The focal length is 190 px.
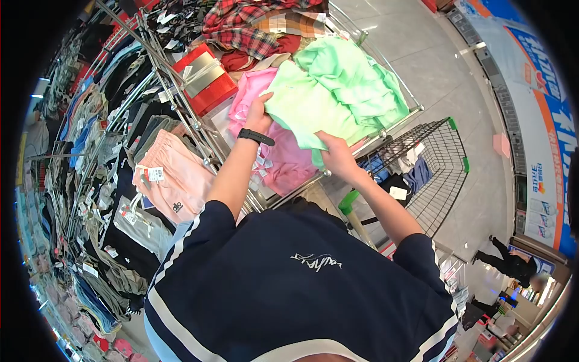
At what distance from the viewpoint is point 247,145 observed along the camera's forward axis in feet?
1.336

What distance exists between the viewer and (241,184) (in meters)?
0.395

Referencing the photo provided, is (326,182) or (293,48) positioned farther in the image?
(326,182)

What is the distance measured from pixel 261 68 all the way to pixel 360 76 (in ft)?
1.247

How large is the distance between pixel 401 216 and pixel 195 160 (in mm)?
592

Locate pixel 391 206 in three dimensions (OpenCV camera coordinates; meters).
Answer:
(0.203, 0.025, 0.370)

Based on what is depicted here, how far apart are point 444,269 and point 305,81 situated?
1445 mm

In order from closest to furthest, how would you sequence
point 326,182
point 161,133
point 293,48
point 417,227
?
point 417,227 → point 161,133 → point 293,48 → point 326,182

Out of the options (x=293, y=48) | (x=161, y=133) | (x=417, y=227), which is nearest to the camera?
(x=417, y=227)

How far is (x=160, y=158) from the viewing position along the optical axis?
477 mm

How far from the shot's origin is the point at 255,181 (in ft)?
2.226

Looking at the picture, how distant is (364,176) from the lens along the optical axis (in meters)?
0.395

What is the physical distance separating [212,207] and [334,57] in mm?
627

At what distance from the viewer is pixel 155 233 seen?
0.581 meters

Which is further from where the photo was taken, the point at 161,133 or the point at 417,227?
the point at 161,133

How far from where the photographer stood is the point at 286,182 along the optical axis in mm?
675

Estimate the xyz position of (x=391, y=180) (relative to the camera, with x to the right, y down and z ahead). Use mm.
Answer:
(554, -83, 1007)

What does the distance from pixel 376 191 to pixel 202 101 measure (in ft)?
1.989

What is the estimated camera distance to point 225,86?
51.5 centimetres

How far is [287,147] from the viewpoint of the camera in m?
0.621

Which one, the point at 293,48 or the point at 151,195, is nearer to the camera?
the point at 151,195

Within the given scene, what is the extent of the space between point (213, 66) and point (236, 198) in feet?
1.665

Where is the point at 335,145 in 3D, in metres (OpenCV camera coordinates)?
(0.078, -0.105, 0.380)
